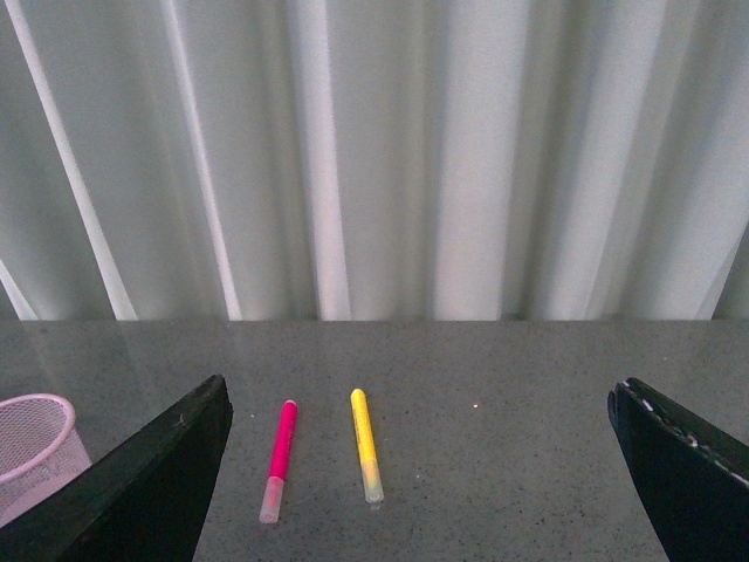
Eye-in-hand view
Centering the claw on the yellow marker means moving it 2 centimetres left and 29 centimetres down.
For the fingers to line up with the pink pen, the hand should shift 10 centimetres left.
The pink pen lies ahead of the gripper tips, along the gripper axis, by 23 centimetres.
